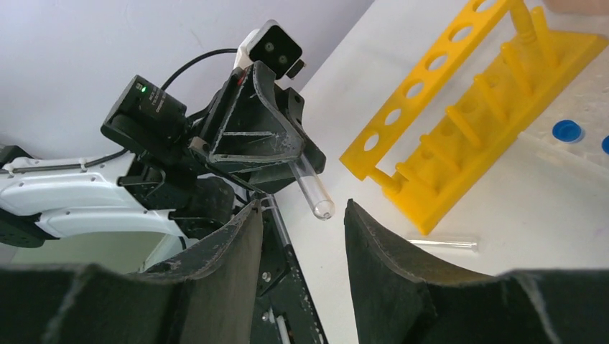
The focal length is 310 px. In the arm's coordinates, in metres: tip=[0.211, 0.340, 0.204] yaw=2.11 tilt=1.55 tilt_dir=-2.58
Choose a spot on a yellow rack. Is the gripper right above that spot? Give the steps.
Yellow rack: at (546, 55)
Where the gripper would land: (472, 290)
Error right in the picture ≈ 0.133 m
Error up in the picture ≈ 0.171 m
Picture right, in the arm's axes = (cos(yaw), sin(yaw)) = (cos(2.11), sin(2.11)) = (-0.513, 0.858)
Picture up, in the arm's axes = (-sin(yaw), cos(yaw)) = (-0.858, -0.513)
Move = error right × picture right + error up × picture up = 0.133 × (-0.513, 0.858) + 0.171 × (-0.858, -0.513) = (-0.215, 0.026) m
New position = tip + move = (0.211, 0.340) + (-0.215, 0.026) = (-0.004, 0.366) m
Length of the move = √((-0.215)² + 0.026²) = 0.217 m
Lined up (within 0.02 m)? 0.217 ≥ 0.02, so no
